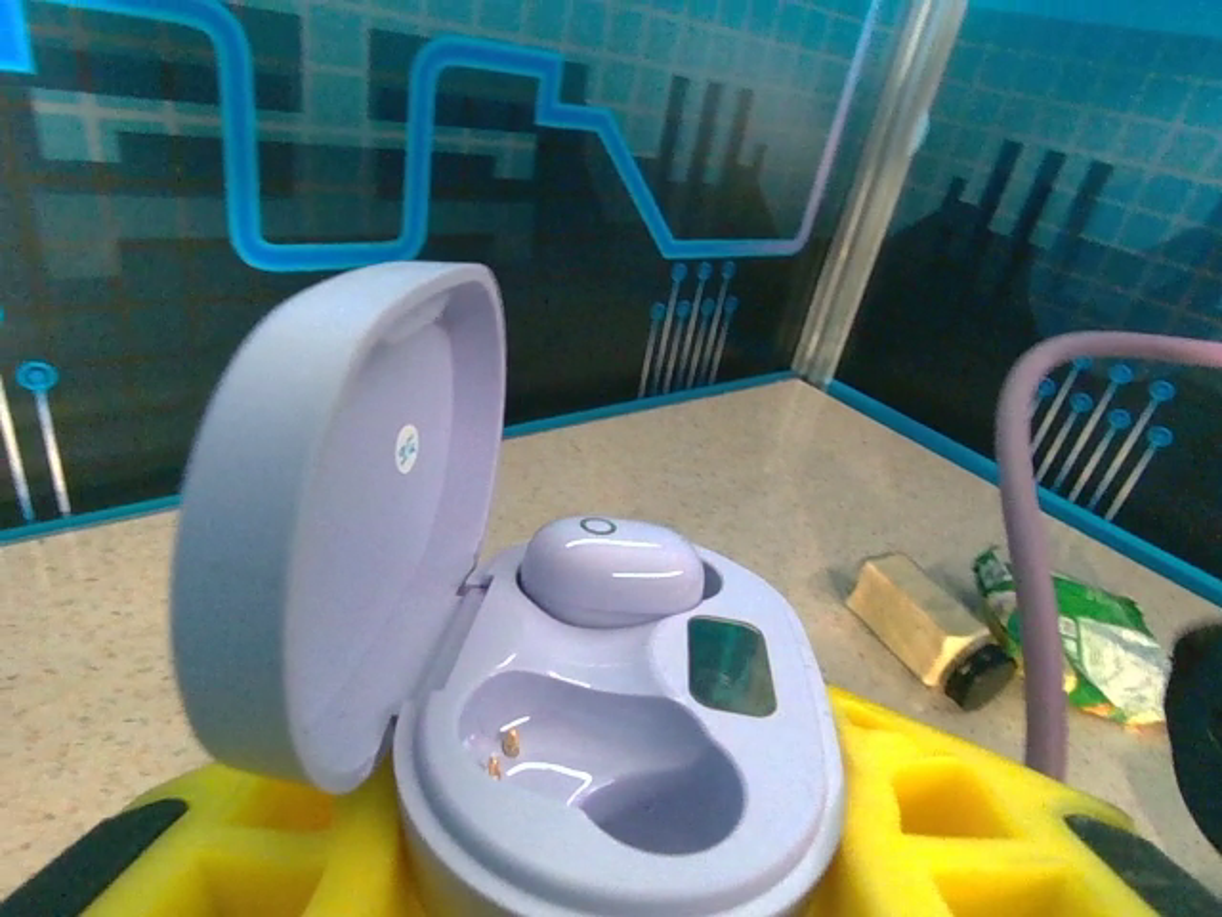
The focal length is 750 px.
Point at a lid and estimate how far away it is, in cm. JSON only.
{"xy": [978, 679], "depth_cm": 42.9}
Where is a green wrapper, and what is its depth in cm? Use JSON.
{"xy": [1117, 667], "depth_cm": 47.5}
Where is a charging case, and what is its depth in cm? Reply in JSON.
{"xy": [669, 784], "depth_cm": 6.5}
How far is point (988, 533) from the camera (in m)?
0.652
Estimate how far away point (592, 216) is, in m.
0.633
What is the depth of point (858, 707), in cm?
7.8
